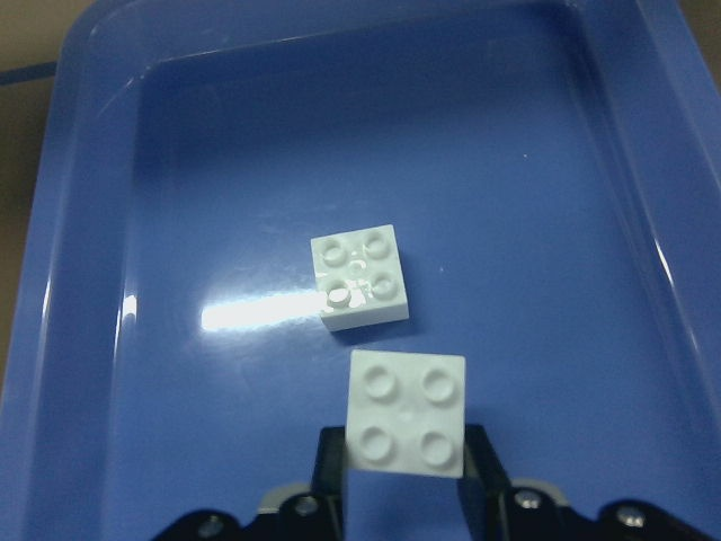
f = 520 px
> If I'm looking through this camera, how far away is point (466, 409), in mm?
It's roughly 187 millimeters from the lens.
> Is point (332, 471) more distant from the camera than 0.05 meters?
yes
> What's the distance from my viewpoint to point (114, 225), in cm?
22.7 centimeters or so.
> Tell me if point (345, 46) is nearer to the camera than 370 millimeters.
yes
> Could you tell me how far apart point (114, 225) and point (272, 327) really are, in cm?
roughly 8.5 centimeters
